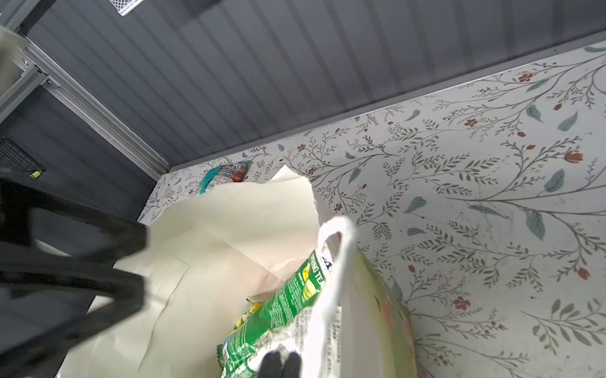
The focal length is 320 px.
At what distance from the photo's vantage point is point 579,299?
309mm

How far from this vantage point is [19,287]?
0.11 m

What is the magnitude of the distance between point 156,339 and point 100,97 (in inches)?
29.18

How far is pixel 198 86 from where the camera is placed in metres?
0.70

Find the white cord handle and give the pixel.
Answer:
[330, 285]

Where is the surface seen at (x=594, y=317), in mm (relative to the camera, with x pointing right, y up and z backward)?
(252, -105, -299)

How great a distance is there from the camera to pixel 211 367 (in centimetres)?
29.4

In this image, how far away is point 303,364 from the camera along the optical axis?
85mm

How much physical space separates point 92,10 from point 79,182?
0.38 metres

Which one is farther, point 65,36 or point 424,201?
point 65,36

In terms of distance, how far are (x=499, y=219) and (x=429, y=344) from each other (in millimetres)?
155

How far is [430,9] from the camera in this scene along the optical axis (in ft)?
1.62

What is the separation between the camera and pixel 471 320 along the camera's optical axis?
1.118ft

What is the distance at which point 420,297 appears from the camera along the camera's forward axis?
377 millimetres

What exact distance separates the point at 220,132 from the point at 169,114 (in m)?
0.13

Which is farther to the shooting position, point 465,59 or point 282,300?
point 465,59

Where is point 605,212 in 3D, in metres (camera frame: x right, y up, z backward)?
(0.298, -0.021, -0.338)
